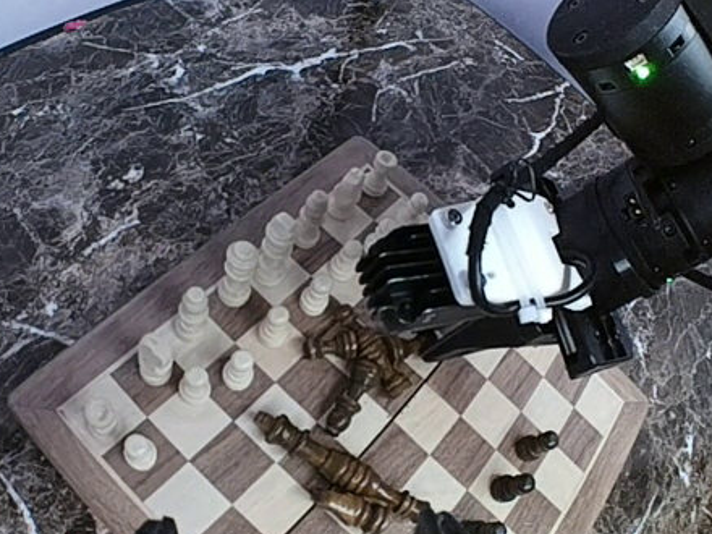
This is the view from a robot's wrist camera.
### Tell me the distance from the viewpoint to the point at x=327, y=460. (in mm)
256

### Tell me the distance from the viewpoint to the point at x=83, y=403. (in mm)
246

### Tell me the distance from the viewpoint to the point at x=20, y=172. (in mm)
320

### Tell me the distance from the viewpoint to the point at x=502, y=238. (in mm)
203

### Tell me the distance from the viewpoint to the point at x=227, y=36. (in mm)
440

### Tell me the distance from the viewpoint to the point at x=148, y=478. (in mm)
239

